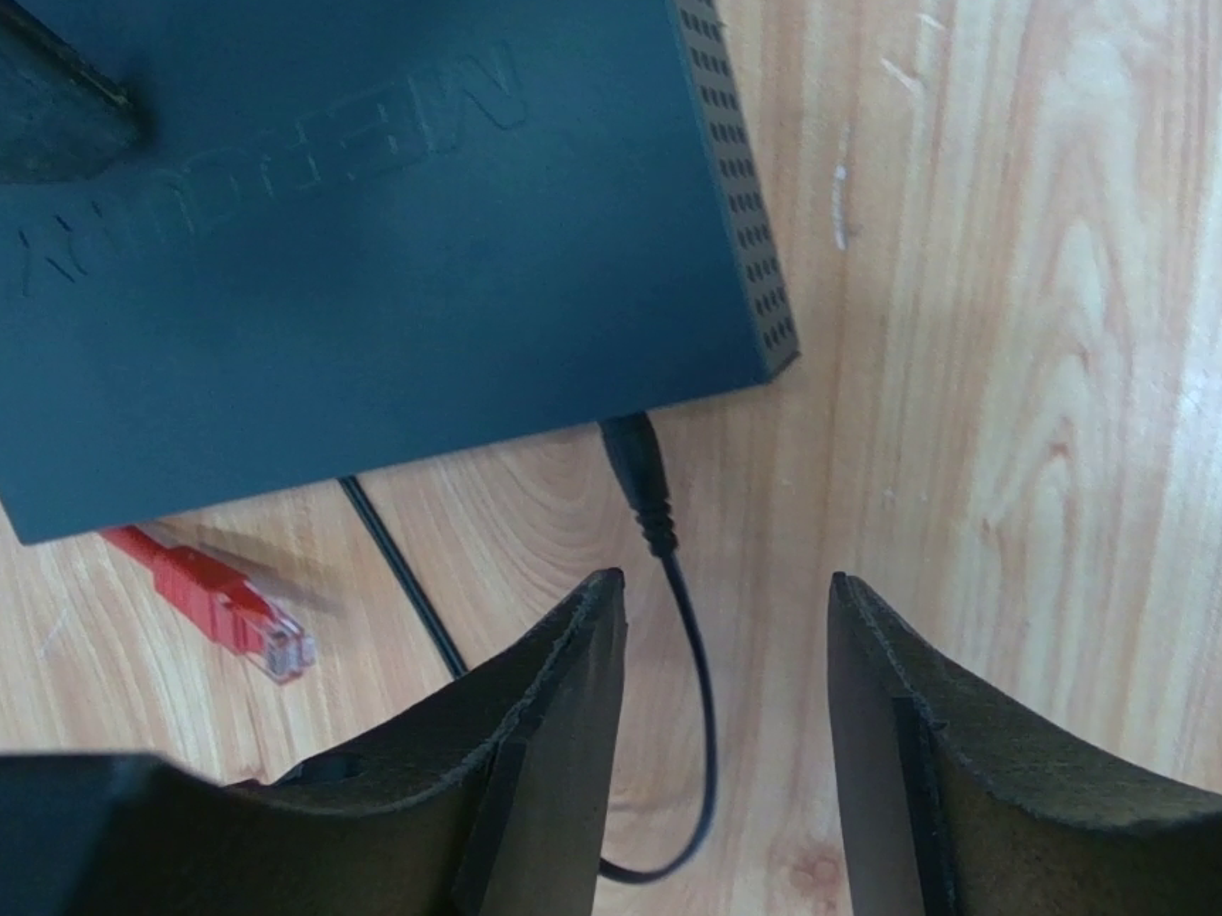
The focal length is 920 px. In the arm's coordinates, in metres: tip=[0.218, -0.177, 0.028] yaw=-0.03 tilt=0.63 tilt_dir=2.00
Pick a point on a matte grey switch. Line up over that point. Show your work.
Matte grey switch: pixel (365, 244)
Going straight down, the gripper lands at: (763, 555)
Gap right in the picture ≈ -0.057 m
Gap up in the picture ≈ 0.055 m
Picture right, in the arm's axes = (cos(yaw), sin(yaw)) = (cos(-0.03), sin(-0.03)) = (1.000, -0.030)
Picture up, in the arm's axes = (-sin(yaw), cos(yaw)) = (0.030, 1.000)
Move = gap right × picture right + gap up × picture up = -0.057 × (1.000, -0.030) + 0.055 × (0.030, 1.000) = (-0.055, 0.057) m
Goal = tip + move = (0.218, -0.177) + (-0.055, 0.057) = (0.163, -0.120) m
Length of the move = √((-0.055)² + 0.057²) = 0.079 m
Already lined up (within 0.02 m)? 0.079 ≥ 0.02, so no
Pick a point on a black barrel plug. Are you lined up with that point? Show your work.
Black barrel plug: pixel (638, 464)
Going straight down, the gripper lands at: (763, 555)
Gap right in the picture ≈ -0.017 m
Gap up in the picture ≈ 0.022 m
Picture right, in the arm's axes = (cos(yaw), sin(yaw)) = (cos(-0.03), sin(-0.03)) = (1.000, -0.030)
Picture up, in the arm's axes = (-sin(yaw), cos(yaw)) = (0.030, 1.000)
Move = gap right × picture right + gap up × picture up = -0.017 × (1.000, -0.030) + 0.022 × (0.030, 1.000) = (-0.016, 0.023) m
Goal = tip + move = (0.218, -0.177) + (-0.016, 0.023) = (0.202, -0.154) m
Length of the move = √((-0.016)² + 0.023²) = 0.028 m
Lined up (within 0.02 m)? 0.028 ≥ 0.02, so no
